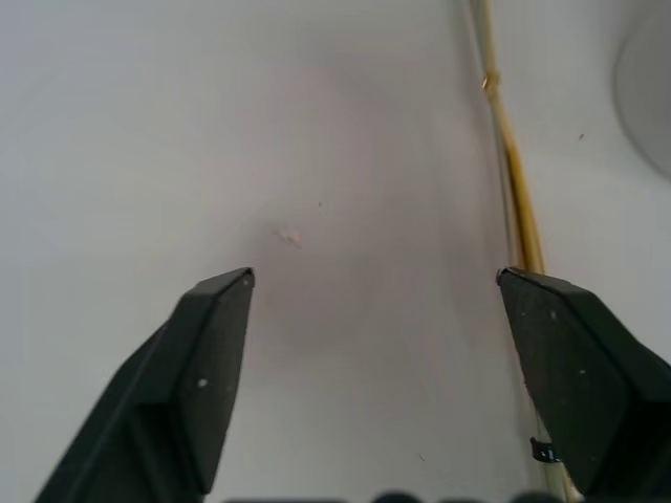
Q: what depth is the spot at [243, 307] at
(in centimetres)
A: 9.4cm
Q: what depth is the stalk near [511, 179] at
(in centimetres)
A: 13.3cm
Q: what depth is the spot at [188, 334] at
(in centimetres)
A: 6.8cm
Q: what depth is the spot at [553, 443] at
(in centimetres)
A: 7.8cm
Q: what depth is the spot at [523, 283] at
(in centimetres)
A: 9.1cm
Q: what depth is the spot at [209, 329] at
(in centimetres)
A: 7.1cm
